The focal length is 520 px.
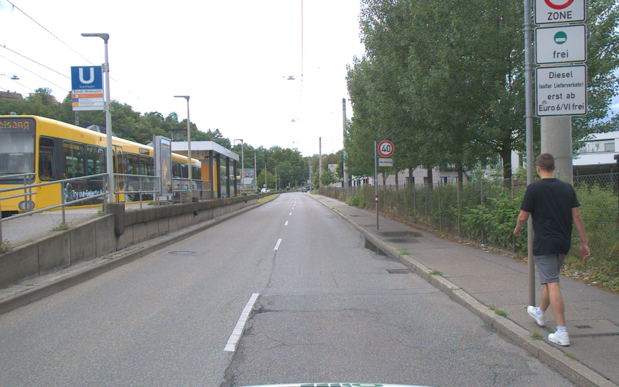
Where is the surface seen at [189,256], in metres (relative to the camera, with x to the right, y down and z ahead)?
(-3.03, 1.51, 12.55)

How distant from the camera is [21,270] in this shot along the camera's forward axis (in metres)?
8.10

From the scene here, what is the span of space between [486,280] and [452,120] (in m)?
7.45

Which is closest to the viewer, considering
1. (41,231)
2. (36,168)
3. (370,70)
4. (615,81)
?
(41,231)

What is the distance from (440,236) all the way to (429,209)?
110 inches

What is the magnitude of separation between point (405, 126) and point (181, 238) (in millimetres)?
8106

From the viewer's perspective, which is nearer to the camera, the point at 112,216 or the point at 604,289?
the point at 604,289

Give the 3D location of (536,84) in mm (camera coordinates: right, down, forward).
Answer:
(2809, -1276, 6599)

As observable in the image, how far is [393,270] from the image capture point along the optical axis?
35.4ft

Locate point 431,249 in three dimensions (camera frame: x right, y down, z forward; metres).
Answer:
(2.93, 1.41, 13.09)

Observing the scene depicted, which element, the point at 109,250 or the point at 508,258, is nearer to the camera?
the point at 508,258

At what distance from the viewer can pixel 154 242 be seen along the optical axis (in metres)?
14.4

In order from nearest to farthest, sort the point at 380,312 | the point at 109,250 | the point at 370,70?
the point at 380,312
the point at 109,250
the point at 370,70

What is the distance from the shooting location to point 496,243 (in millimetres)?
12713

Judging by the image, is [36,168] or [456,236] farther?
[456,236]

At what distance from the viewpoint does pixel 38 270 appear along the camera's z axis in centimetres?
855

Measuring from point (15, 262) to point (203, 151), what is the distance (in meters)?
17.9

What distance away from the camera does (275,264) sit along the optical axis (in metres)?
11.5

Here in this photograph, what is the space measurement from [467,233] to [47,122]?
12.2 metres

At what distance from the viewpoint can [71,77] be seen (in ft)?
40.1

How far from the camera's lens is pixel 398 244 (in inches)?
568

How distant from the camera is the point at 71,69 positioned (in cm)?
1226

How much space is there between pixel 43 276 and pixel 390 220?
1730 centimetres
